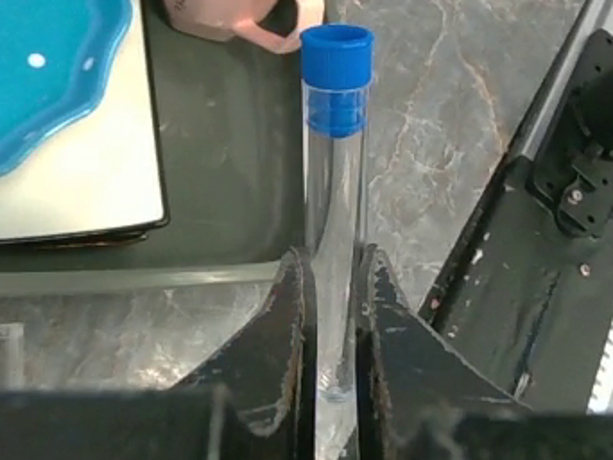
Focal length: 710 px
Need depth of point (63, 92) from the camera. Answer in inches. 12.8in.
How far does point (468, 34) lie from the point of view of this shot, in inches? 20.8in.
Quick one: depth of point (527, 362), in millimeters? 442mm.
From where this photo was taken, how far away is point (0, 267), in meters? 0.318m.
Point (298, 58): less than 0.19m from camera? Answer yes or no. No.
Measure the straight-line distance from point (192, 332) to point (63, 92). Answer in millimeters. 135mm.
